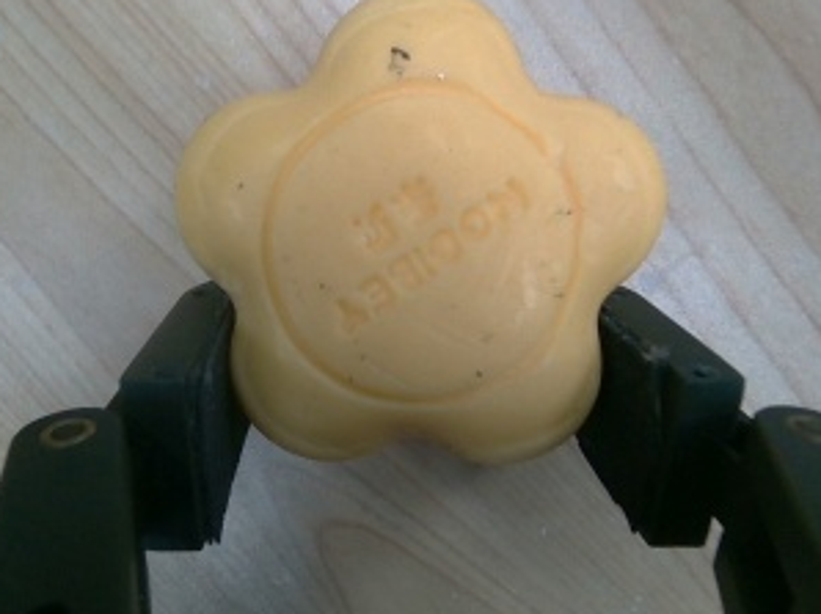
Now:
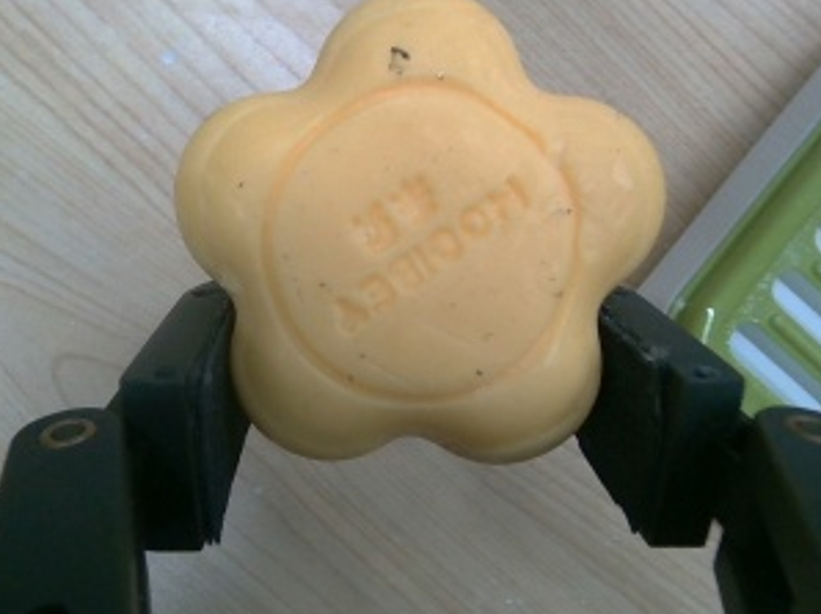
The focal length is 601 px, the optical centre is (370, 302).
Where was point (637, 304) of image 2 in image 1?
on the gripper
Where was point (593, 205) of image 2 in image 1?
moved
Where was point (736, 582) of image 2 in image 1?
on the gripper
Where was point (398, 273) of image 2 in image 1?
moved
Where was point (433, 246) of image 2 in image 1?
moved
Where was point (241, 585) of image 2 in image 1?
out of view
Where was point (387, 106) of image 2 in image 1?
moved
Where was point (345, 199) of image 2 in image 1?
moved
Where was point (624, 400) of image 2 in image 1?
on the gripper
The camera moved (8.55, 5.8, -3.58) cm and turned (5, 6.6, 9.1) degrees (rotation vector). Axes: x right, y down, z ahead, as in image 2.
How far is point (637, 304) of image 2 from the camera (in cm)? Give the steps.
Match in image 1: it moves with the camera, so can't triangulate
Estimated depth ≈ 8.9 cm
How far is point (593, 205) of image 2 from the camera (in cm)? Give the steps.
Match in image 1: it moved, so can't triangulate
Estimated depth ≈ 7.3 cm
